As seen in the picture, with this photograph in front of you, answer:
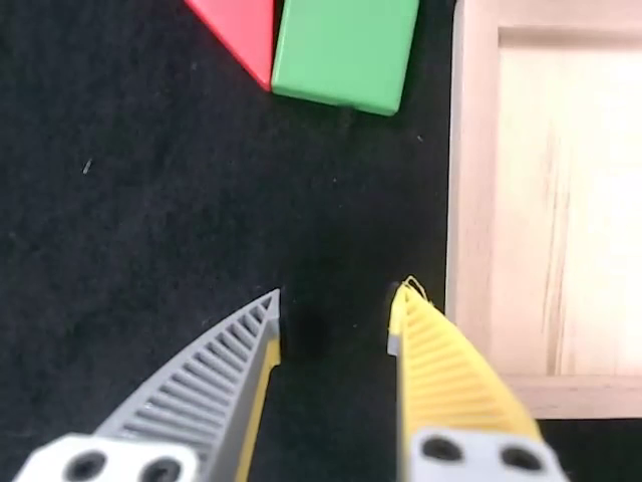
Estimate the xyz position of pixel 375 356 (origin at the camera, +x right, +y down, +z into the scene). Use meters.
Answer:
(0.019, 0.036, 0.135)

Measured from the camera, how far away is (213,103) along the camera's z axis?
0.127m

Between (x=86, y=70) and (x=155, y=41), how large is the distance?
20 mm

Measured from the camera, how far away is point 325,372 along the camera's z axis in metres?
0.134

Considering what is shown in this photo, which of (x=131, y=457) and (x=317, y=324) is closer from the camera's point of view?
(x=131, y=457)

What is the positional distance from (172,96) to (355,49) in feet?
0.169

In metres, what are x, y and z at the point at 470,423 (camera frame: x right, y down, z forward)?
(0.029, 0.034, 0.083)

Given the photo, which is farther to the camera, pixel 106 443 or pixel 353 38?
pixel 353 38

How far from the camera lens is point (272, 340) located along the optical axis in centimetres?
11.4

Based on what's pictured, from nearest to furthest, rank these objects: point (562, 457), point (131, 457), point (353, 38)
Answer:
point (131, 457) → point (353, 38) → point (562, 457)

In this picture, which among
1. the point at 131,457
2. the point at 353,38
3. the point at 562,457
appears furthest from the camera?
the point at 562,457

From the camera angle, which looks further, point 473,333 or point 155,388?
point 473,333

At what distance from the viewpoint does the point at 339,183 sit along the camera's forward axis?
13.1 cm

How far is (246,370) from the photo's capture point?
3.81 inches

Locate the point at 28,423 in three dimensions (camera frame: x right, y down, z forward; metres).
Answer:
(-0.080, 0.053, 0.130)

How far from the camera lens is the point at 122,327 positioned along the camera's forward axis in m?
0.130

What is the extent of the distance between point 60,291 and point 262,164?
6.7 centimetres

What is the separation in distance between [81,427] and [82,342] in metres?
0.024

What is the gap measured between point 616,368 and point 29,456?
17.5 cm

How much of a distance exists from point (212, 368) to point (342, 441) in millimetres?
59

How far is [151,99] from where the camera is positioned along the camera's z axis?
0.126 meters

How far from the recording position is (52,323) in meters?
0.128

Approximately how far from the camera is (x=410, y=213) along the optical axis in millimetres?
132
